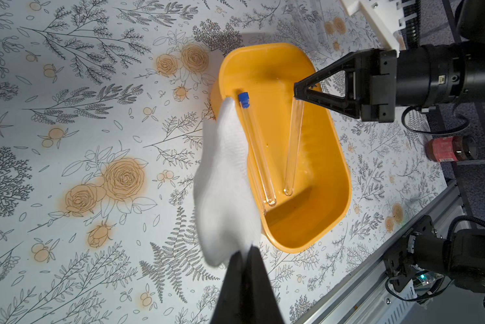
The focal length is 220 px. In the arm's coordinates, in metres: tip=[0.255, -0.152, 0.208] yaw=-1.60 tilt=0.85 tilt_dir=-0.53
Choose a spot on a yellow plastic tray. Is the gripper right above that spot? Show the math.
Yellow plastic tray: at (262, 69)
Where the gripper would land: (164, 217)
Gap right in the picture ≈ 0.127 m
Gap up in the picture ≈ 0.201 m
Picture right, in the arm's axes = (cos(yaw), sin(yaw)) = (cos(-1.60), sin(-1.60)) = (-0.029, -1.000)
Picture up, in the arm's axes = (-sin(yaw), cos(yaw)) = (1.000, -0.029)
Move = gap right × picture right + gap up × picture up = 0.127 × (-0.029, -1.000) + 0.201 × (1.000, -0.029) = (0.197, -0.133) m
Goal = tip + move = (0.255, -0.152) + (0.197, -0.133) = (0.452, -0.285) m
Distance to move = √(0.197² + (-0.133)²) = 0.238 m
Lined up (within 0.02 m)? 0.238 ≥ 0.02, so no
